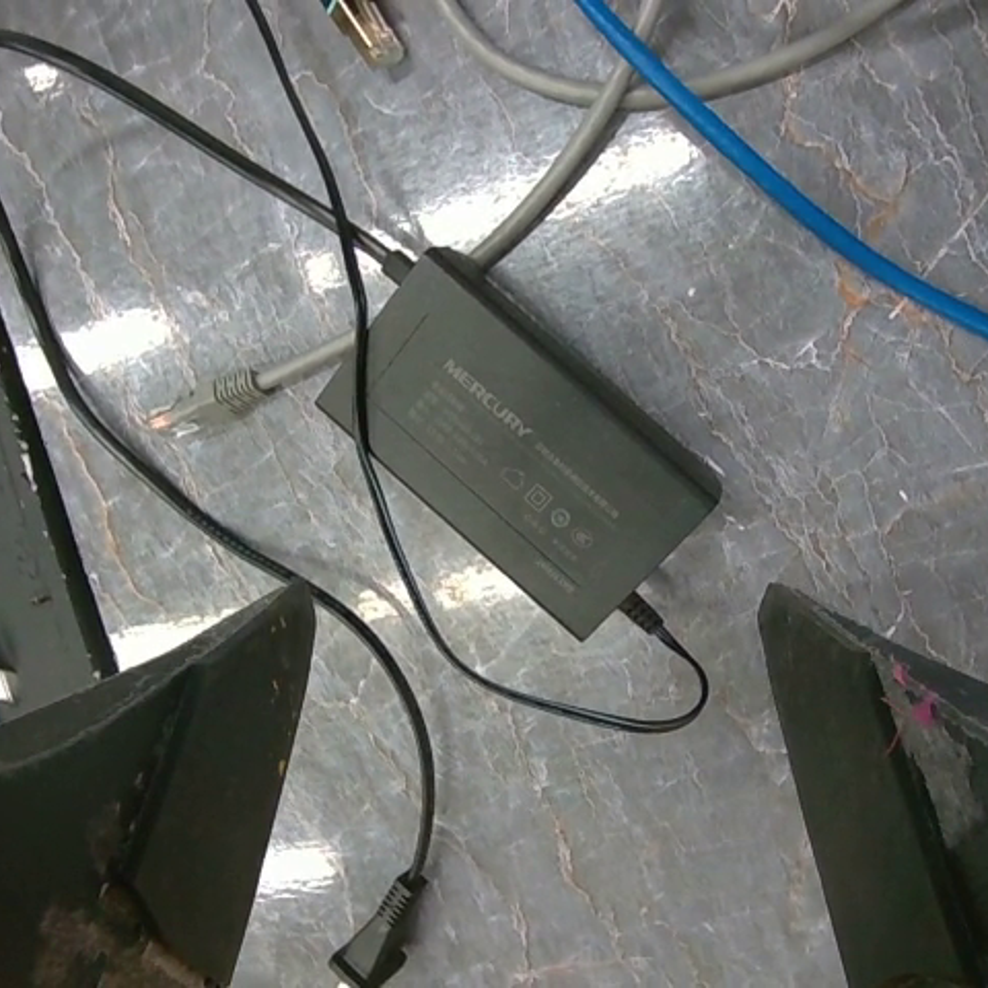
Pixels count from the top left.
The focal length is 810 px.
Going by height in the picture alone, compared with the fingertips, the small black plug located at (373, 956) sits lower.
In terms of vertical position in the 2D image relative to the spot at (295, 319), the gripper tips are further down.
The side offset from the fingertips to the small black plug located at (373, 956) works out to 6.0cm to the left.
